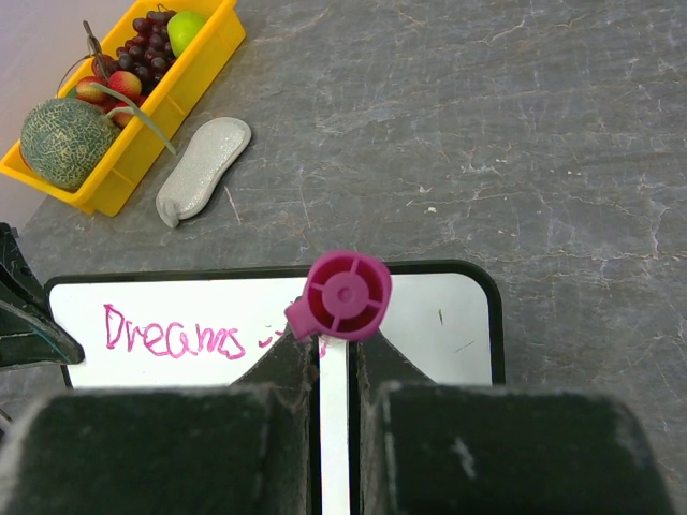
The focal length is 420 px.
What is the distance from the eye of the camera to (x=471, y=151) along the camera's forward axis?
0.395m

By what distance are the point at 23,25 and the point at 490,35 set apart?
0.689 m

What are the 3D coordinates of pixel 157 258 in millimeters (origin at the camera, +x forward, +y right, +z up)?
(491, -217, 0)

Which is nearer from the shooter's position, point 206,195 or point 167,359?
point 167,359

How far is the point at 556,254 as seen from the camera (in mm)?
324

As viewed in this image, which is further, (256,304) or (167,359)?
(167,359)

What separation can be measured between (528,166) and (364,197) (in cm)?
15.2

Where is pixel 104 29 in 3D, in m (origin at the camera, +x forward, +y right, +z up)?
(0.733, -0.419, 0.404)

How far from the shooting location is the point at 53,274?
1.818 feet

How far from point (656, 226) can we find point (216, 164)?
439 millimetres

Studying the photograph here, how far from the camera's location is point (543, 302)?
12.27 inches

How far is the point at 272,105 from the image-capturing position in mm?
540

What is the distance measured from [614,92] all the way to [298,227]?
0.315 m

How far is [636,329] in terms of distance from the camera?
28.2cm

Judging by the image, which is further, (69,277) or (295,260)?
(295,260)

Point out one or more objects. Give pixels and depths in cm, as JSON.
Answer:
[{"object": "marker", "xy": [346, 295], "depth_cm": 8.5}, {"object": "melon", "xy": [67, 140], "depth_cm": 49.5}]

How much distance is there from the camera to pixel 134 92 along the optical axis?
0.565 meters

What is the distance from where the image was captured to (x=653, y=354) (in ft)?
0.893
